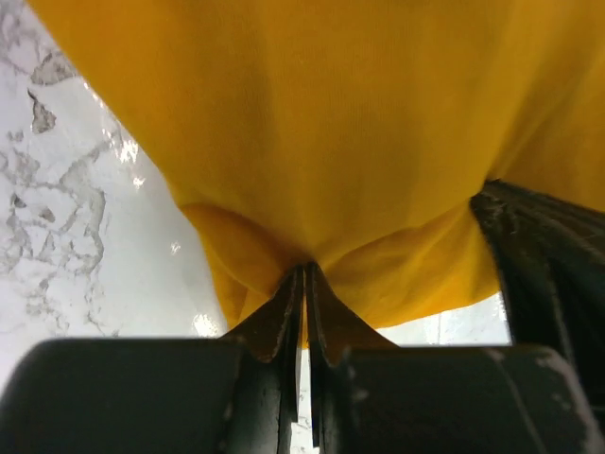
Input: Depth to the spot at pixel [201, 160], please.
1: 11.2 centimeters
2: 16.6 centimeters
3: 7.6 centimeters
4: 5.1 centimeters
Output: 1
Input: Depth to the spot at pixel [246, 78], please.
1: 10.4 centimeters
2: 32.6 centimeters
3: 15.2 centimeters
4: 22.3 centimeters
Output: 1
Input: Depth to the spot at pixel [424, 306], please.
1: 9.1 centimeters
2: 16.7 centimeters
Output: 2
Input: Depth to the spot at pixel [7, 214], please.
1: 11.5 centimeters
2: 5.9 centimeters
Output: 1
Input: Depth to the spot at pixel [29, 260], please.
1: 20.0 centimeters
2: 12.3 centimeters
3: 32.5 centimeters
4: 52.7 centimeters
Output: 2
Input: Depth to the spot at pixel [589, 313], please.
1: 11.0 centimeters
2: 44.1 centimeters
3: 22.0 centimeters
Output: 1
